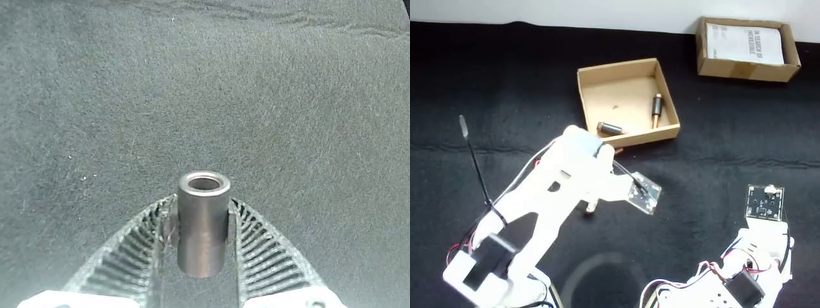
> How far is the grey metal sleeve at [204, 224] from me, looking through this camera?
about 118 millimeters
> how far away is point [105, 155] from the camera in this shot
about 185 millimeters
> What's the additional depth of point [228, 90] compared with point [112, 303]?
about 170 millimeters
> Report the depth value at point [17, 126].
about 166 millimeters
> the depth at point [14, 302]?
about 147 millimeters
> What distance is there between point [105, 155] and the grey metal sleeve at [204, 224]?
about 91 millimeters
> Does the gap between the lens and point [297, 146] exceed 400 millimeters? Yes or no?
no
